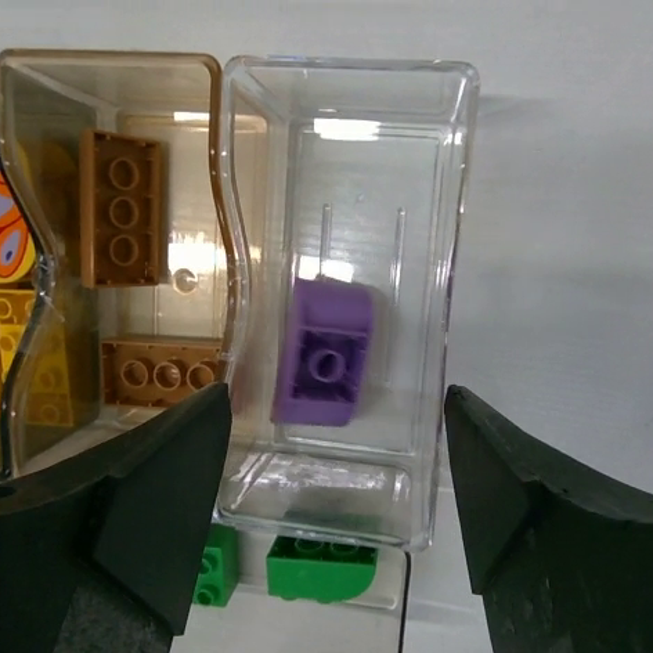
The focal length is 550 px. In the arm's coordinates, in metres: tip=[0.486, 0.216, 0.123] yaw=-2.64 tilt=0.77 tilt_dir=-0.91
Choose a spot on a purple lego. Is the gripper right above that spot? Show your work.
Purple lego: at (321, 367)
Going straight down, the gripper lands at: (372, 354)
Error right in the image ≈ -0.021 m
Error up in the image ≈ -0.005 m
Image right, in the arm's axes = (cos(yaw), sin(yaw)) = (cos(-2.64), sin(-2.64)) = (-0.877, -0.481)
Image up, in the arm's axes = (-sin(yaw), cos(yaw)) = (0.481, -0.877)
Move = error right × image right + error up × image up = -0.021 × (-0.877, -0.481) + (-0.005) × (0.481, -0.877) = (0.016, 0.014) m
New position = tip + move = (0.486, 0.216) + (0.016, 0.014) = (0.502, 0.230) m
Length of the move = √(0.016² + 0.014²) = 0.021 m
Lined up (within 0.02 m)? 0.021 ≥ 0.02, so no
